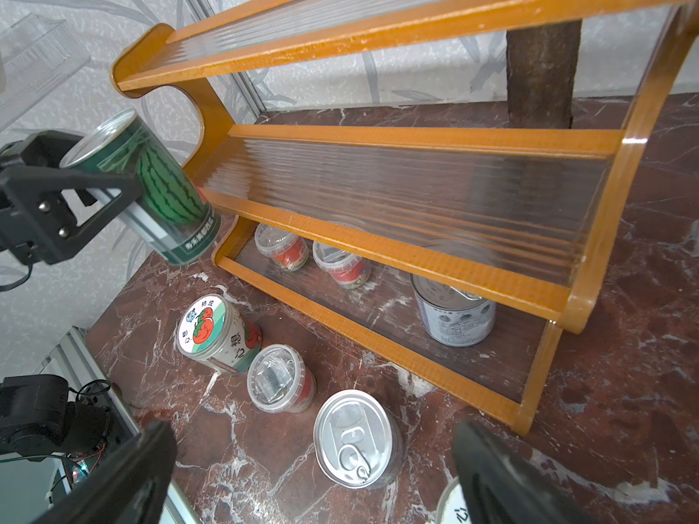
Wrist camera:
The camera sees the spot at pixel (160, 96) at a depth of 65 cm.
Comparing the spot at pixel (49, 154) and the spot at pixel (101, 63), the smaller distance from the camera belongs to the spot at pixel (49, 154).
How much farther the spot at pixel (510, 83) is than the spot at pixel (476, 436) from the camera: 24 cm.
From the viewpoint of this photo, the spot at pixel (119, 204) is 22 cm away.
The real-world distance between the spot at pixel (101, 63) and the spot at pixel (476, 436) is approximately 84 cm.
Measured from the camera, the spot at pixel (545, 453) is 28 cm away.
